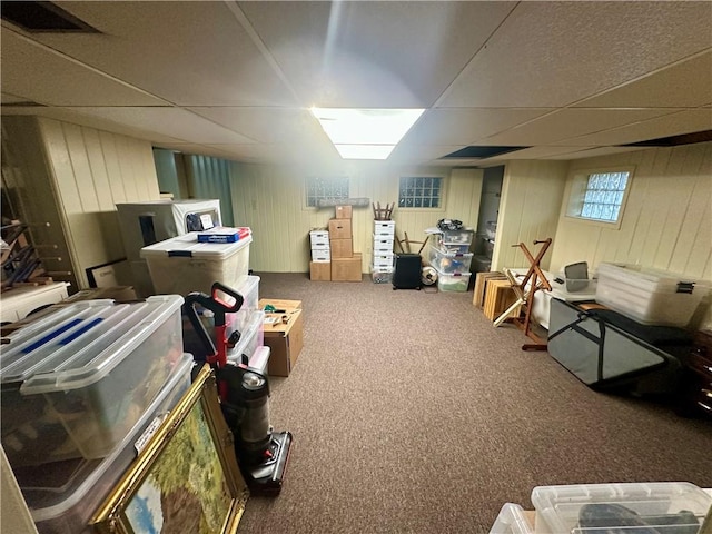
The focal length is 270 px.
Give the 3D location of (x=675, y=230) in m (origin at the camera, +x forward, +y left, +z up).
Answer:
(2.40, -2.80, 0.32)

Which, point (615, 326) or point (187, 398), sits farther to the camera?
point (615, 326)

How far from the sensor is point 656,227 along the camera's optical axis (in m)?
2.55

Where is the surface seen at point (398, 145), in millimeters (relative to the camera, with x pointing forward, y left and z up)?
(2508, -391, 1113)

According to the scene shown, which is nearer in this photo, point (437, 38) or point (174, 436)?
point (437, 38)

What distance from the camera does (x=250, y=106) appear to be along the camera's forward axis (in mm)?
1320

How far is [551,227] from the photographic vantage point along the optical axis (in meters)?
3.90

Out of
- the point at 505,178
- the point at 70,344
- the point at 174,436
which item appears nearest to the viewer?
the point at 70,344

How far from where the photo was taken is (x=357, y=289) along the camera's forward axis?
14.6ft

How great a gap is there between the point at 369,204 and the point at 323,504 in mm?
4238

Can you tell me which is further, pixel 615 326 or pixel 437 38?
pixel 615 326

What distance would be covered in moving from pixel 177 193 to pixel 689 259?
5339 mm

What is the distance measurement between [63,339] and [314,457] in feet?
4.68

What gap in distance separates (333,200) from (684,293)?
13.9 feet

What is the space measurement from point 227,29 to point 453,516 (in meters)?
2.17

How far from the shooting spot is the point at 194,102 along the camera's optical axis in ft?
4.17

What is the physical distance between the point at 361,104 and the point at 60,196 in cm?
169

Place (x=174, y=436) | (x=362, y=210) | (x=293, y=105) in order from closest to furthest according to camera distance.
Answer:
(x=174, y=436)
(x=293, y=105)
(x=362, y=210)

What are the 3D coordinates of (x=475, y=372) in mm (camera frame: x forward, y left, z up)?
(2512, -1094, -962)

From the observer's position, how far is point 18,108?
1.27 meters

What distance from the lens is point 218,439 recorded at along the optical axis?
1316 millimetres

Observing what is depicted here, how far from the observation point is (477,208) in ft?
16.2

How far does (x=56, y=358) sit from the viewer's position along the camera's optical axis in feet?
2.56
